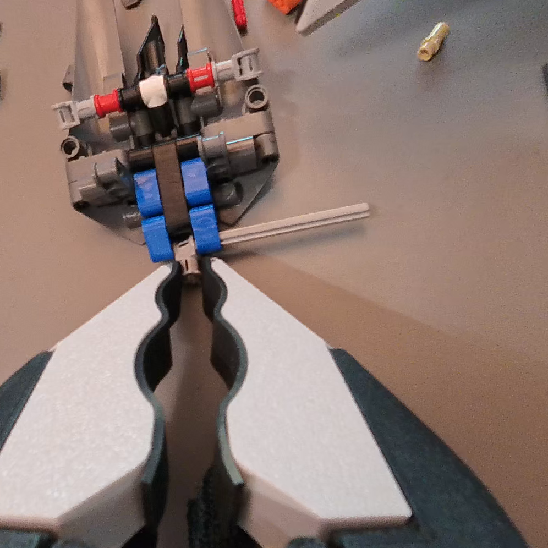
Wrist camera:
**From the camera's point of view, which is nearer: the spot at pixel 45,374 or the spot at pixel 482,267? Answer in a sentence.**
I'd say the spot at pixel 45,374.

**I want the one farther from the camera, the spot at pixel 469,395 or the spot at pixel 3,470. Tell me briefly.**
The spot at pixel 469,395.

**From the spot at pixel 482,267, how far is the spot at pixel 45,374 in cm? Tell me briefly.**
Somewhere around 13.0 centimeters.

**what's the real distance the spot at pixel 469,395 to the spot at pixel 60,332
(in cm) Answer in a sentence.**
I get 13.3 centimeters.

